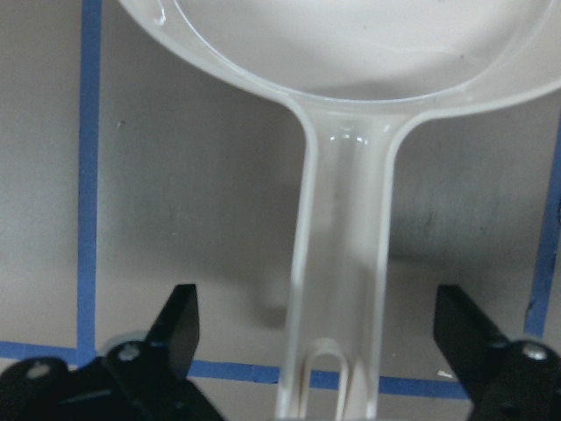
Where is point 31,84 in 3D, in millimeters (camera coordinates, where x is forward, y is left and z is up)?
(208, 130, 64)

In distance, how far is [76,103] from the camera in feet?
0.68

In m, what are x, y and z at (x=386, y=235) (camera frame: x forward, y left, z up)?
(0.172, -0.043, -0.011)

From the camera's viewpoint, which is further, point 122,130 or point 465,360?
point 122,130

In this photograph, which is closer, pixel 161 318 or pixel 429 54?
pixel 161 318

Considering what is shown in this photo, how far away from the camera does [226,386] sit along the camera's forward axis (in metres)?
0.21

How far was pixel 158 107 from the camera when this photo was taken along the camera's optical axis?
20.7cm

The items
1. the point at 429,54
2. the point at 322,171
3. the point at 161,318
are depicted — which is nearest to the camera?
the point at 161,318

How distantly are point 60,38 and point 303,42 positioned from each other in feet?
0.41

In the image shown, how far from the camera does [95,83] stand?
0.21m

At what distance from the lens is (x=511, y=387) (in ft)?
0.30

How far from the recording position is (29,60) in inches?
8.16

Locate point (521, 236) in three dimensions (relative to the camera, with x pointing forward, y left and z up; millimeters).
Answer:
(206, -121, -14)

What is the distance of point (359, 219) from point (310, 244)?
0.078ft

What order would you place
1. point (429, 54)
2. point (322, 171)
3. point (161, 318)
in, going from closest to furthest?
point (161, 318)
point (322, 171)
point (429, 54)

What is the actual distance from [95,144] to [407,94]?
15.8 cm

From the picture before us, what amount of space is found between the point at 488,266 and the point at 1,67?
10.64 inches

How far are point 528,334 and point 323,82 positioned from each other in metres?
0.17

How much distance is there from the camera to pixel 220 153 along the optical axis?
20.7 centimetres

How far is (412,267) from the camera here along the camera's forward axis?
0.21m

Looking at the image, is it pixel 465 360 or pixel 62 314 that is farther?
pixel 62 314

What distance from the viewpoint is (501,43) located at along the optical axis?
0.625ft
